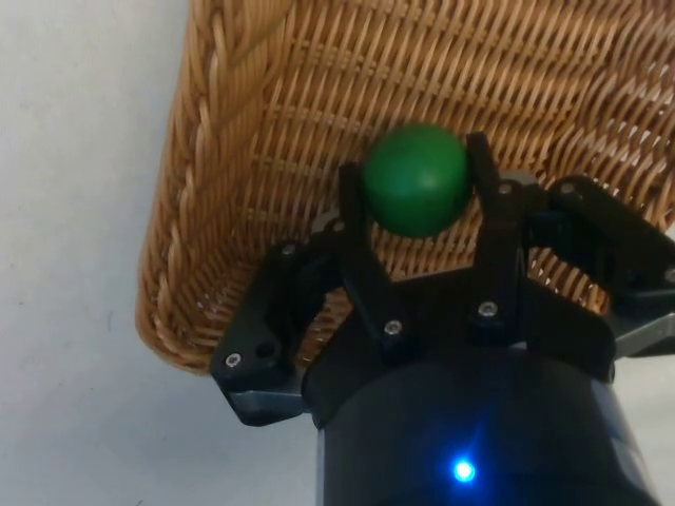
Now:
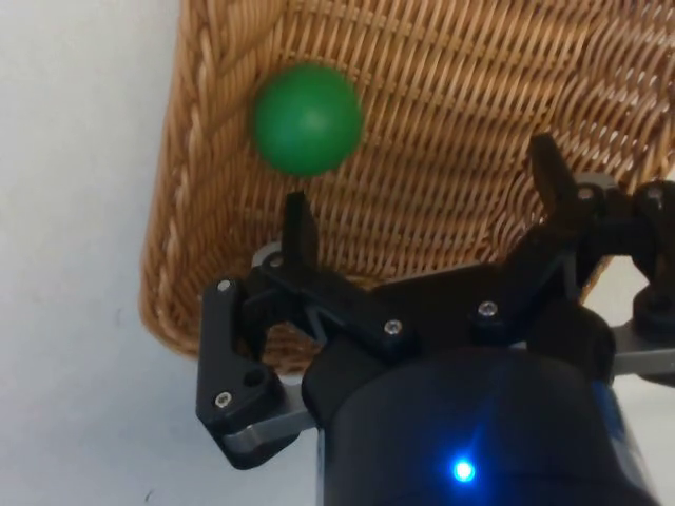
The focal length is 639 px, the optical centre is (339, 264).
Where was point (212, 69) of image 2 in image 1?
[224, 59]
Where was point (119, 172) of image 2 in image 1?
[113, 169]
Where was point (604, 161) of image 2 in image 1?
[634, 163]
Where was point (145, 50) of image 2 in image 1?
[143, 36]
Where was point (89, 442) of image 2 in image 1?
[75, 452]
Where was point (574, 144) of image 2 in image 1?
[600, 145]
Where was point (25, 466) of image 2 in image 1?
[7, 477]
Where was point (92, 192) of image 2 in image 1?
[82, 190]
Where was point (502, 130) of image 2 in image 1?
[524, 128]
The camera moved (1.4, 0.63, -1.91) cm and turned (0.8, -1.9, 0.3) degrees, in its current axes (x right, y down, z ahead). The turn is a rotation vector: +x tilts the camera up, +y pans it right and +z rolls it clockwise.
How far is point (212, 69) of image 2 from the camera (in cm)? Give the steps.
Match in image 1: (224, 59)
Lens distortion: small
With the camera's turn undone = (224, 59) rotated by (-0.8, 1.9, -0.3) degrees = (245, 70)
Shift in x = 245 − 212 = 33 px
Pixels from centre = 245 − 339 = -94 px
Depth = (focal length × move right − pixels from centre × move ahead) / shift = (639 × 1.4 − (-94) × (-1.91)) / 33 = (894.6 − 179.54) / 33 = 715.06 / 33 = 21.7 cm
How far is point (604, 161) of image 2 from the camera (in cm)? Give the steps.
Match in image 1: (634, 163)
Lens distortion: small
With the camera's turn undone = (634, 163) rotated by (-0.8, 1.9, -0.3) degrees = (659, 169)
Shift in x = 659 − 604 = 55 px
Pixels from centre = 659 − 339 = 320 px
Depth = (focal length × move right − pixels from centre × move ahead) / shift = (639 × 1.4 − 320 × (-1.91)) / 55 = (894.6 − (-611.2)) / 55 = 1505.8 / 55 = 27.4 cm
